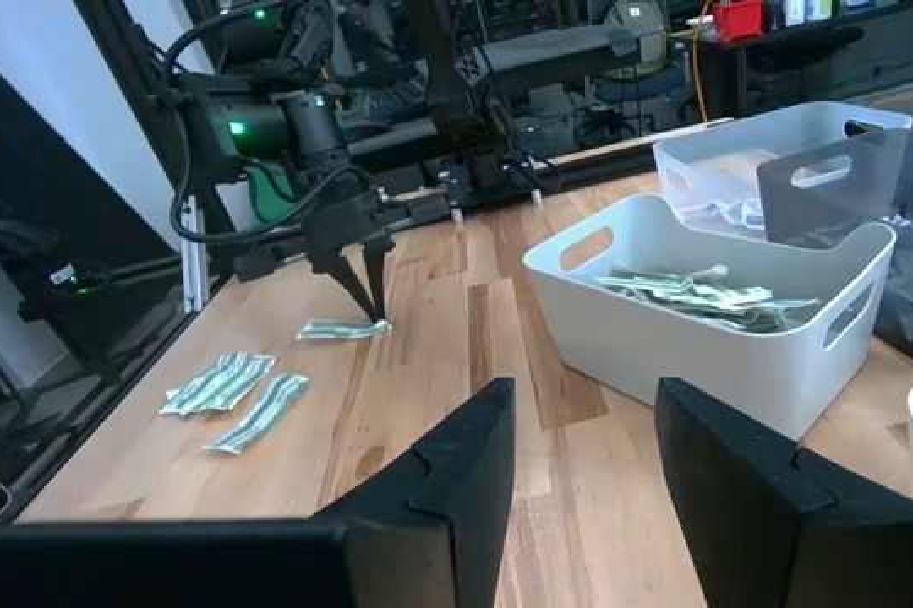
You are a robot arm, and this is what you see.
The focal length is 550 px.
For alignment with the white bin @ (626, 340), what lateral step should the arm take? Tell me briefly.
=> About 0.039 metres to the right.
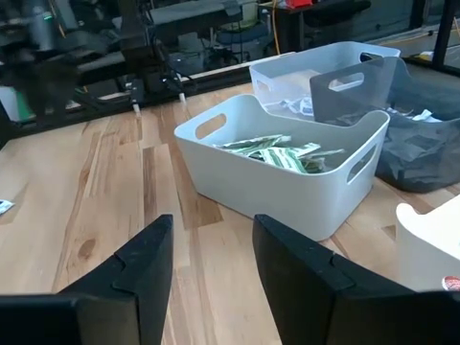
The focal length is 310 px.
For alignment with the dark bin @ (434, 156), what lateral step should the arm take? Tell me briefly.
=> About 0.238 metres to the right.
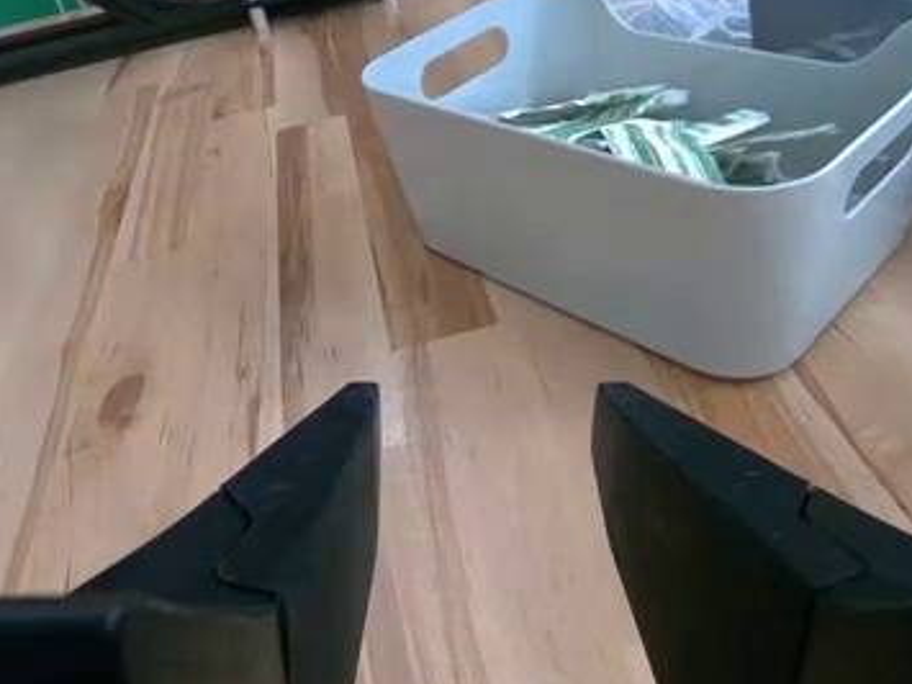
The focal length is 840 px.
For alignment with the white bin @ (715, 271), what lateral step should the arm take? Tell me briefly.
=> About 0.081 metres to the right.
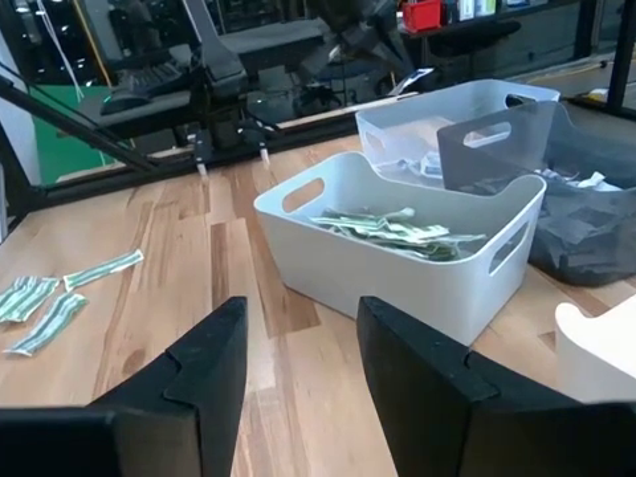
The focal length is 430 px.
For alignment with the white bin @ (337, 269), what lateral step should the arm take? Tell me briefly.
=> About 0.041 metres to the right.
